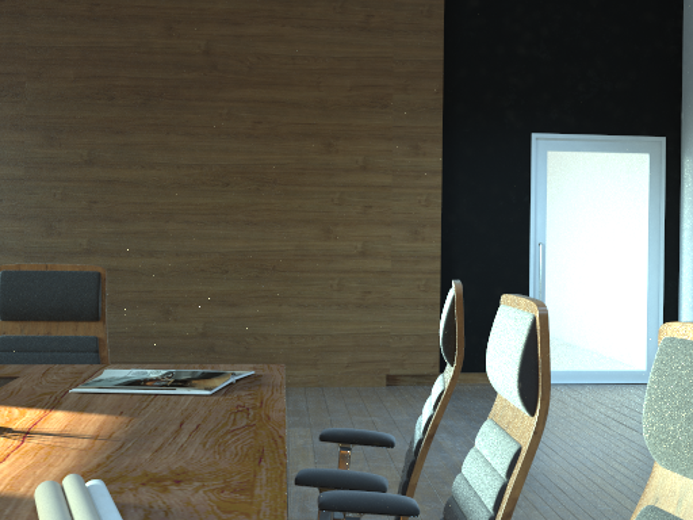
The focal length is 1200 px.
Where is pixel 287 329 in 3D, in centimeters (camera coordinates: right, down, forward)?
(-48, 58, 1003)

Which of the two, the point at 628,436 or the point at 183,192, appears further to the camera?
the point at 183,192

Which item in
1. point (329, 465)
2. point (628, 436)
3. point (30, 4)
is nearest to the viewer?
point (329, 465)

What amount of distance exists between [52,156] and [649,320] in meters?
5.18

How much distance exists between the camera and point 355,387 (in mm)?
9975

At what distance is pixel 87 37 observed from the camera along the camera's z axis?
32.5 feet

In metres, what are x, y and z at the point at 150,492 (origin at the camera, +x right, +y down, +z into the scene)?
(-0.33, 0.39, 2.07)

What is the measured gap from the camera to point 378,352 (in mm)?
10069

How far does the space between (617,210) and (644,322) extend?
102cm

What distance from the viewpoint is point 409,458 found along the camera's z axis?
3037 millimetres

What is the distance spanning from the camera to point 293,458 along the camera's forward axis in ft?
22.3

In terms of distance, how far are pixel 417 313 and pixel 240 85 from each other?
7.81 feet

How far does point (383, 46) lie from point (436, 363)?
8.83 feet

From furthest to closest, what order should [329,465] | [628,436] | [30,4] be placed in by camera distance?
[30,4]
[628,436]
[329,465]

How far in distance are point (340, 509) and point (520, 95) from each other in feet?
26.3

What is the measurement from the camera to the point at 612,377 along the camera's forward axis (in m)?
10.3

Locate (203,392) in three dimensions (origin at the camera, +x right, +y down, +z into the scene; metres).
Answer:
(-0.38, 0.36, 3.33)

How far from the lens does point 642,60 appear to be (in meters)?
10.2

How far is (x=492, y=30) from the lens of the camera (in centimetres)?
1018

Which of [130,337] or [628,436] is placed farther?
[130,337]

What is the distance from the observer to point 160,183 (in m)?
9.95

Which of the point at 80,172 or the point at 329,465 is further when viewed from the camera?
the point at 80,172

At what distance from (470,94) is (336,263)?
72.5 inches
